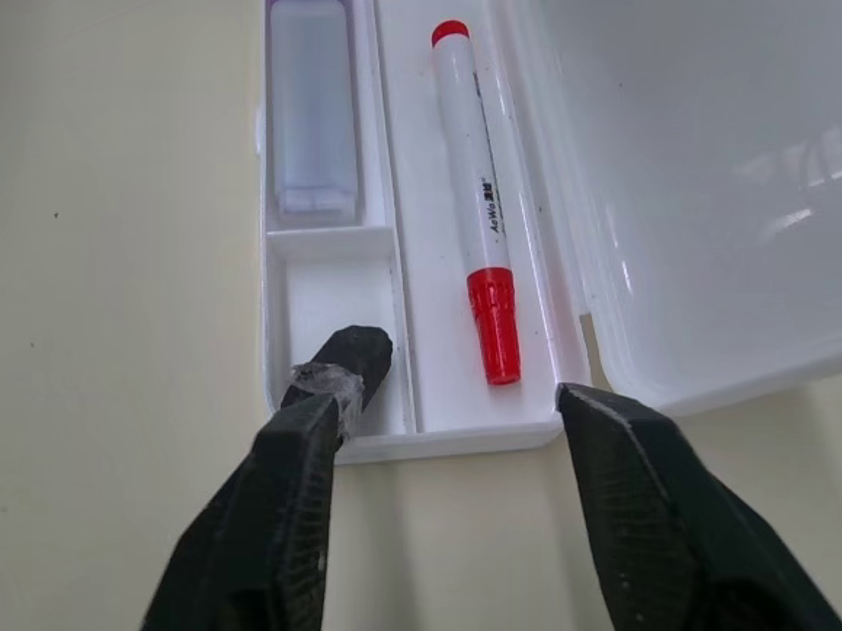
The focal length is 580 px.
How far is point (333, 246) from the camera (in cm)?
17.1
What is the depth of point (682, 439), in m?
0.076
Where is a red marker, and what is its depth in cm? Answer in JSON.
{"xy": [492, 291], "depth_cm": 16.4}
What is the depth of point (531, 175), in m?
0.186
